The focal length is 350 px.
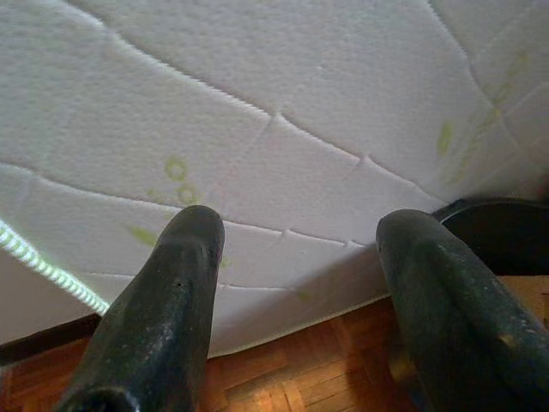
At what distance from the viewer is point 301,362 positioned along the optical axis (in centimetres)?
66.0

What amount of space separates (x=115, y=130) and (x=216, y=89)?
0.213ft

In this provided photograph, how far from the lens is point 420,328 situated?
0.076 metres

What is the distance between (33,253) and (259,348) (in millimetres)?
496

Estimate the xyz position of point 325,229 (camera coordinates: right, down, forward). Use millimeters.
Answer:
(51, 27, 397)

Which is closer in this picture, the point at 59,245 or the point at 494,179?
the point at 59,245

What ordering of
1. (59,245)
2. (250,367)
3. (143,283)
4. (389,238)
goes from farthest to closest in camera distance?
1. (250,367)
2. (59,245)
3. (389,238)
4. (143,283)

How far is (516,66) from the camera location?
11.33 inches

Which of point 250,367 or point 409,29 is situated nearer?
point 409,29

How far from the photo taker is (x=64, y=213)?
0.247m

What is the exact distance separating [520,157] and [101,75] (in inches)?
17.88

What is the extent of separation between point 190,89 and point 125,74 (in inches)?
1.37

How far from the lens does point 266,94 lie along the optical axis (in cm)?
22.3

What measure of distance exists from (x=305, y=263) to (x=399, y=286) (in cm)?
36.7

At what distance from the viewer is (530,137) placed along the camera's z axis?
393 mm

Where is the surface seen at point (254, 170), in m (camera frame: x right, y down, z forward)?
(-0.020, -0.028, 0.276)

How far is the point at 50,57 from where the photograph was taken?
0.166m

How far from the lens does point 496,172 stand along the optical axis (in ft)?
1.423

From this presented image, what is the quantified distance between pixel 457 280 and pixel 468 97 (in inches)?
11.27

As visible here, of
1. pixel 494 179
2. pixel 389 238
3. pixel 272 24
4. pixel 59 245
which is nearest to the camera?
pixel 389 238

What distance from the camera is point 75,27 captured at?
160 millimetres

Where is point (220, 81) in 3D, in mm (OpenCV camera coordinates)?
(-35, -73, 204)

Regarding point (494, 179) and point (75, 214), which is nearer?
point (75, 214)
